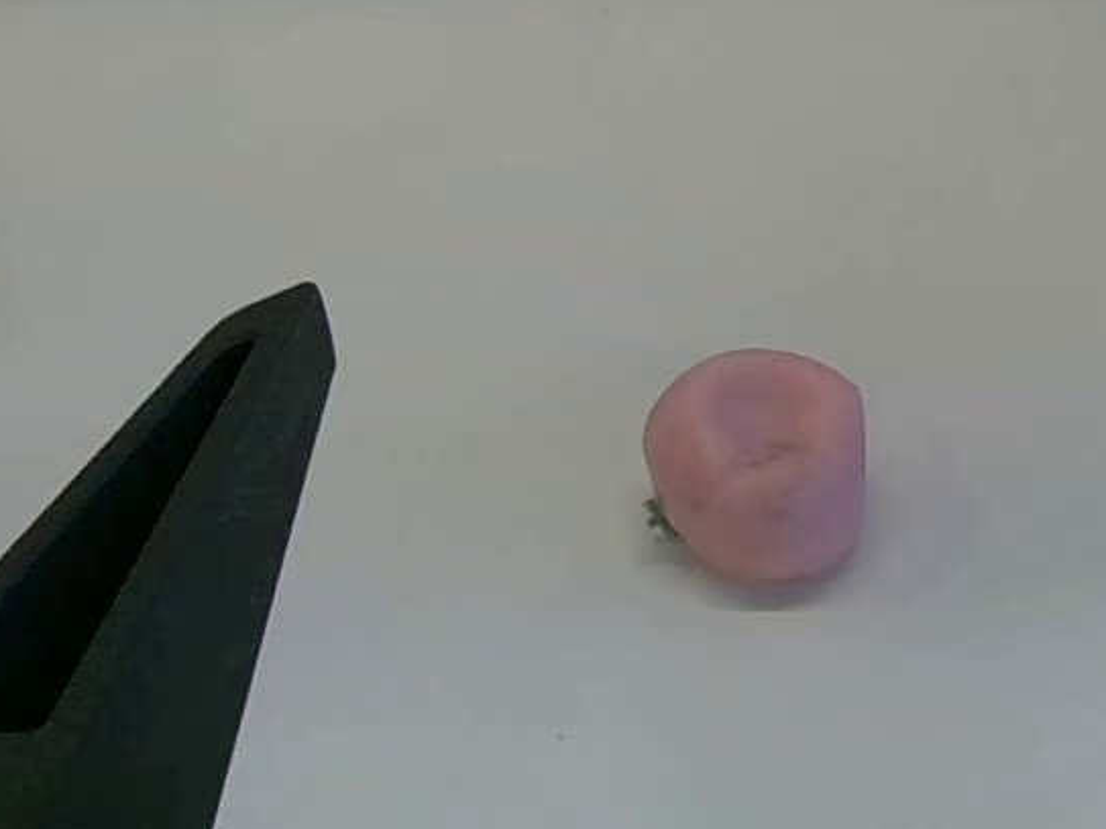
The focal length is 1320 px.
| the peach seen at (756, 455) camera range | 34.6 cm |
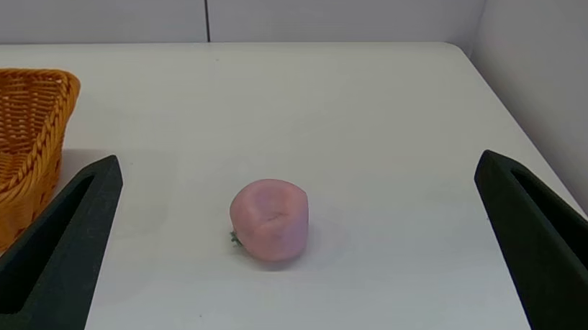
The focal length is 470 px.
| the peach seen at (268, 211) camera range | 34.9 cm |
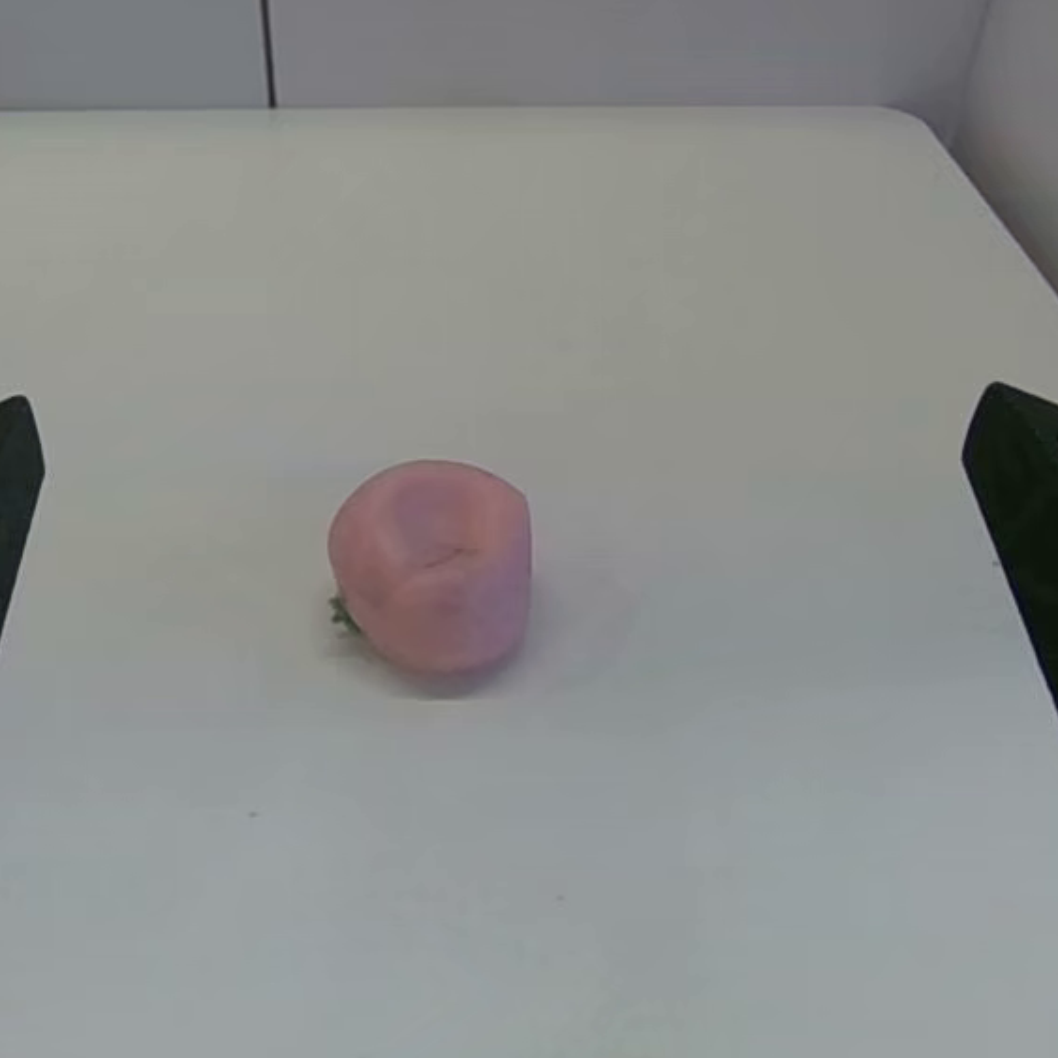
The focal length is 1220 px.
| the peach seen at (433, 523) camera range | 35.4 cm |
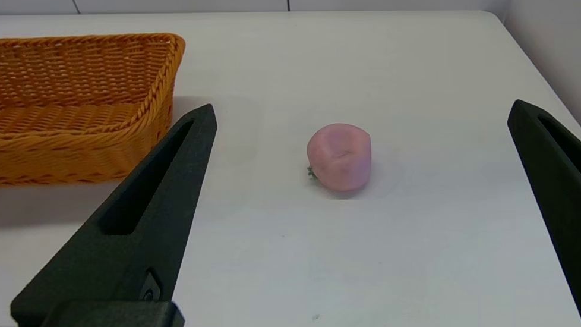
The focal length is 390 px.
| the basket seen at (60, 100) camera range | 47.8 cm |
